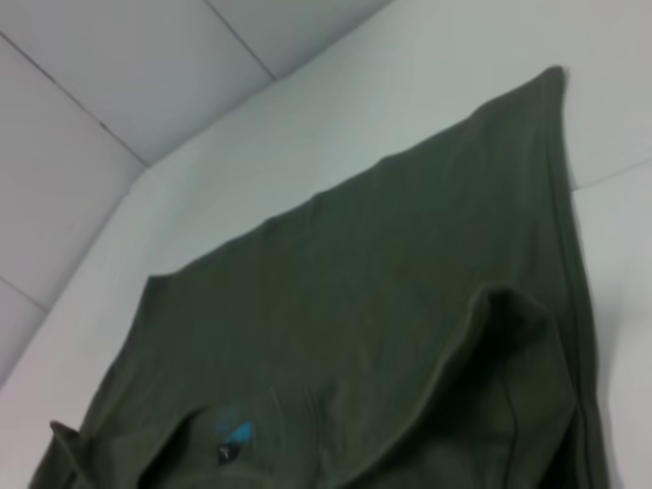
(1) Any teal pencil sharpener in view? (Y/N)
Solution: N.
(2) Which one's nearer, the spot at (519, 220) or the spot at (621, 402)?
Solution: spot at (621, 402)
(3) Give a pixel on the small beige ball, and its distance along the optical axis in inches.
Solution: Not visible.
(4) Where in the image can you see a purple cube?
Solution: No purple cube in this image.
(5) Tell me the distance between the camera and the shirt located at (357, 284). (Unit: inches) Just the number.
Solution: 18.7
